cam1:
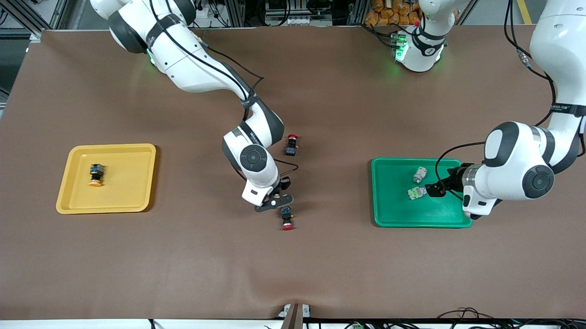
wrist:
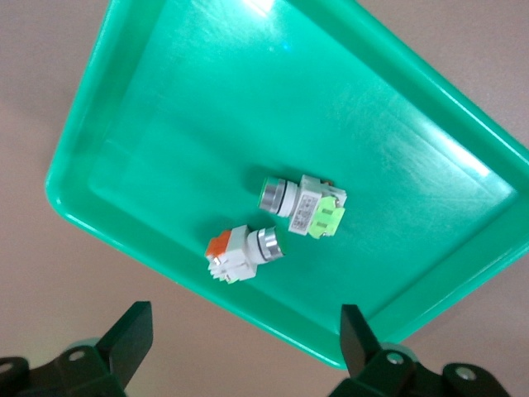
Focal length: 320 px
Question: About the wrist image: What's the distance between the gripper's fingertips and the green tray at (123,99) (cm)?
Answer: about 18.6 cm

